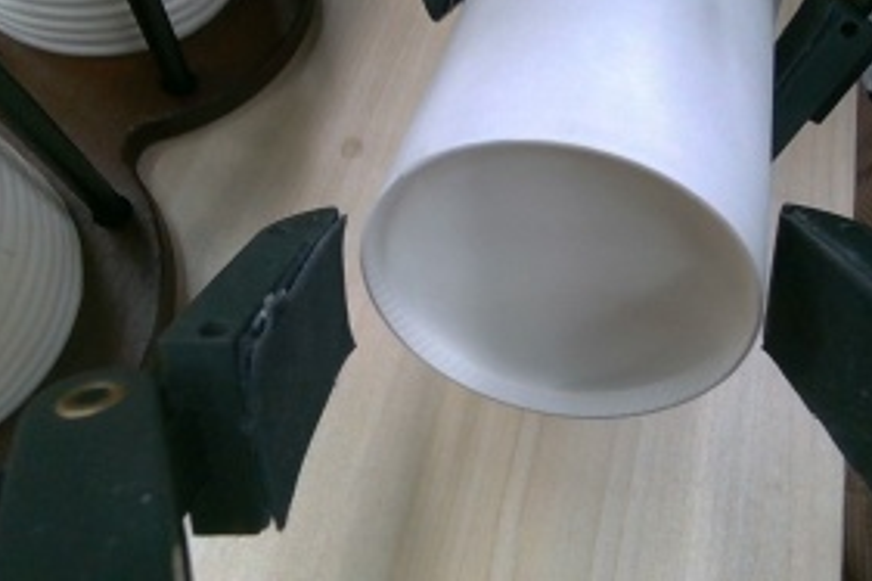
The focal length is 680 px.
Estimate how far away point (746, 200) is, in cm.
8.3
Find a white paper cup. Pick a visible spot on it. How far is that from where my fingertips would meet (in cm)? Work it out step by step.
Where the fingertips would meet: pixel (551, 253), depth ~ 11.4 cm
White paper cup: pixel (619, 29), depth ~ 9.0 cm
Ahead = object depth - fingertip depth = 9.0 - 11.4 = -2.4 cm
Right of the fingertips ~ 0.7 cm
Down from the fingertips ~ -3.1 cm
Distance = sqrt(ahead**2 + right**2 + down**2) = sqrt((-2.4)**2 + 0.7**2 + (-3.1)**2) = 4.0 cm
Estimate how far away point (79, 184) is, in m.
0.14
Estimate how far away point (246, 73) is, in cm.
17.9
